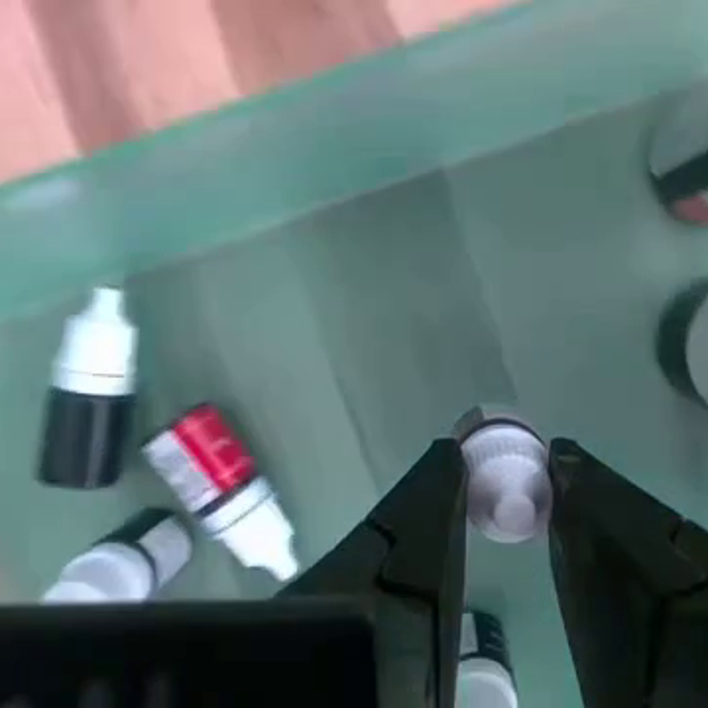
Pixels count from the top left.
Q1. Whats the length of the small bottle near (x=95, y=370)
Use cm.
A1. 5 cm.

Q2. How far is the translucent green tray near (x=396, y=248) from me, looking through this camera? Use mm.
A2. 167 mm.

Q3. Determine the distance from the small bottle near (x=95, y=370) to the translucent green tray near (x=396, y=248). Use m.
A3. 0.08 m.

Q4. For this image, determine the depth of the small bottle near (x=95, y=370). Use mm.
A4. 150 mm.

